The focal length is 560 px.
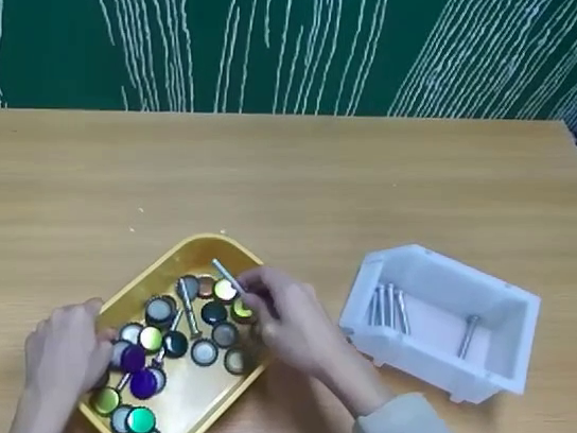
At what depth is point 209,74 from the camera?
77.5 centimetres

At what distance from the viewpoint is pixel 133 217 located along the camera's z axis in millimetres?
701

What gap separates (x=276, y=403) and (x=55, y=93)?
515 millimetres

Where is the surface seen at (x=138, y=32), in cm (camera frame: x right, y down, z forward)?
(-18.8, -23.0, 70.0)

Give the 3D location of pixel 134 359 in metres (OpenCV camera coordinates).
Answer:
(-0.161, 0.150, 0.564)

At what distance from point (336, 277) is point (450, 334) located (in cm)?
14.5

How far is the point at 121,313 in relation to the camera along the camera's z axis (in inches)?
23.17

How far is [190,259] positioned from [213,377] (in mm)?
140

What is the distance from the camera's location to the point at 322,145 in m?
0.83

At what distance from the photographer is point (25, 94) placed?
75.2 cm

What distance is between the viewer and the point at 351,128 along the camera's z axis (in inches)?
33.71

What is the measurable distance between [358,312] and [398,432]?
20.9 cm

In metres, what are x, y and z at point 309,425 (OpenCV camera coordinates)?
(0.023, 0.219, 0.584)

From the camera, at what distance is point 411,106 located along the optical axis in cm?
87.7

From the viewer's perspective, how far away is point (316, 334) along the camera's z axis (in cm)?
49.5

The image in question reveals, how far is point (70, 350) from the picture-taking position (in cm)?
48.2
